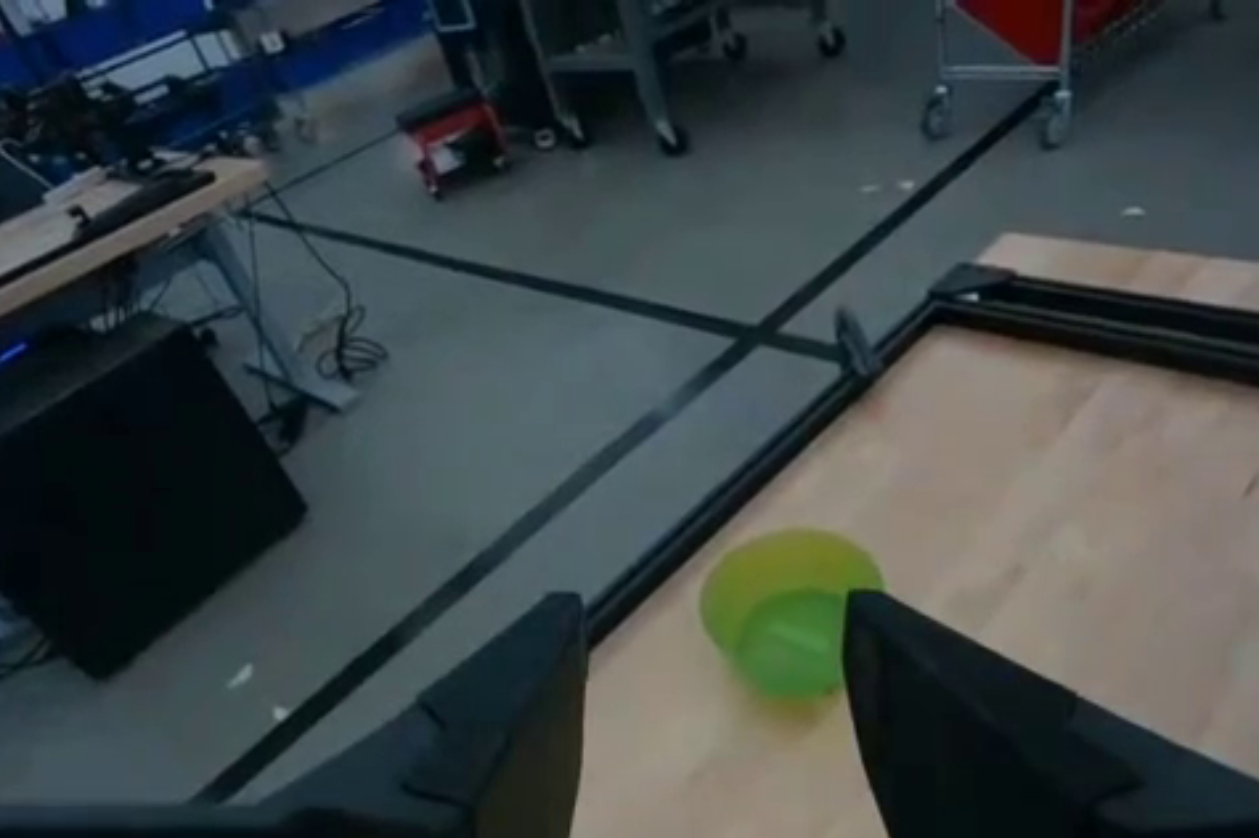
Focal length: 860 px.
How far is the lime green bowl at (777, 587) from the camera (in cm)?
59.4
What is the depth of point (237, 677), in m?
1.802
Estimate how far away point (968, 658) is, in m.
0.085
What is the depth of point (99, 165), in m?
2.511
